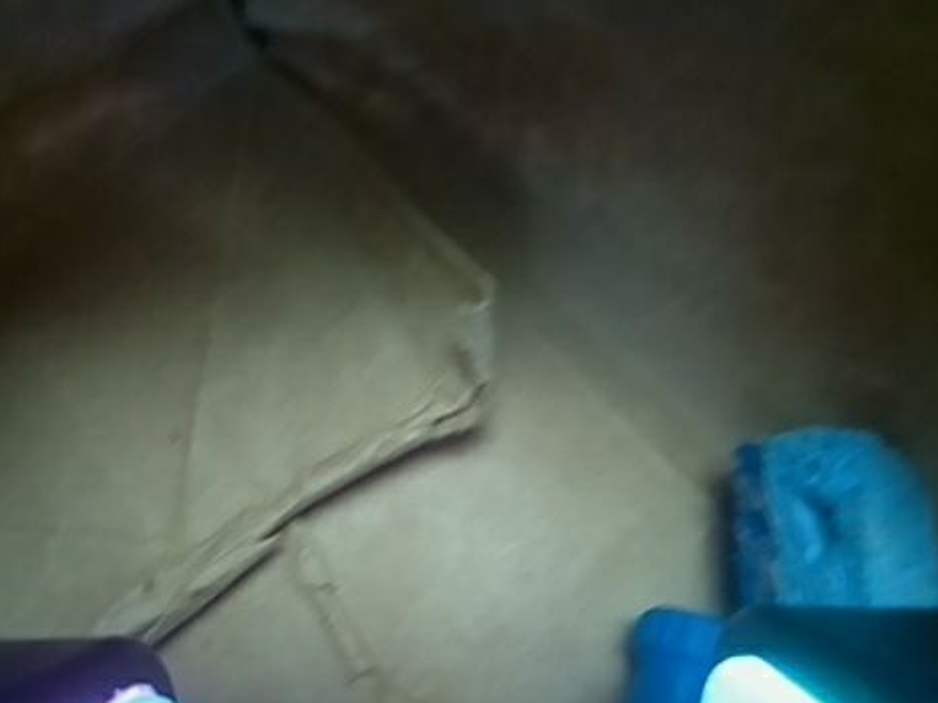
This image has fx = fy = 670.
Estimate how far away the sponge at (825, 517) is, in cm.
9.4
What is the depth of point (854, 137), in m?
0.090
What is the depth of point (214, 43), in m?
0.130
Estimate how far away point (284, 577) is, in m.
0.113
